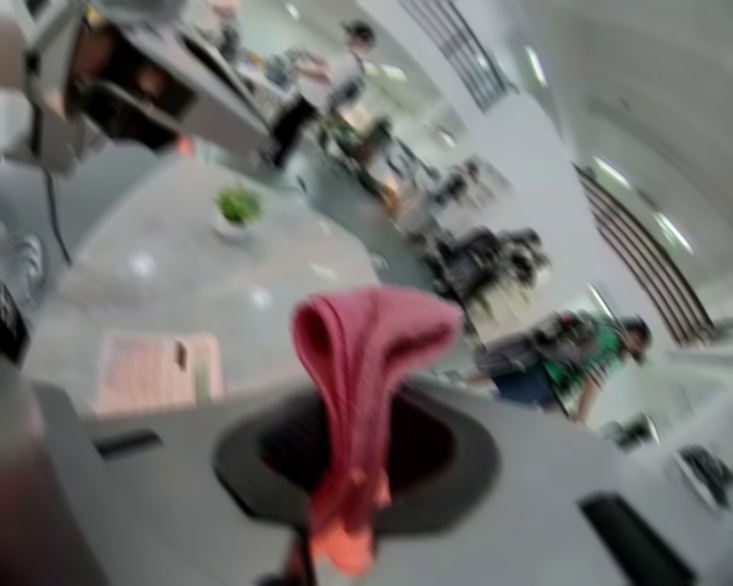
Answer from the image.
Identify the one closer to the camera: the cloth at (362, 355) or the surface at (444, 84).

The cloth at (362, 355).

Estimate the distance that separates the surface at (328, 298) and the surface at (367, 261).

Approximately 63.9 cm.

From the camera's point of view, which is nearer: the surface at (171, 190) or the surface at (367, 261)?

The surface at (171, 190).

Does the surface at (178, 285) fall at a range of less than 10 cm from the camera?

No.

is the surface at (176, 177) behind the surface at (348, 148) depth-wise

No.

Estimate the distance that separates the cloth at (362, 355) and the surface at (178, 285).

Approximately 34.2 cm.

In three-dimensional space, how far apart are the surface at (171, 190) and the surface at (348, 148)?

Approximately 353.5 cm.

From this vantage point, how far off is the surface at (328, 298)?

Approximately 9.3 cm.

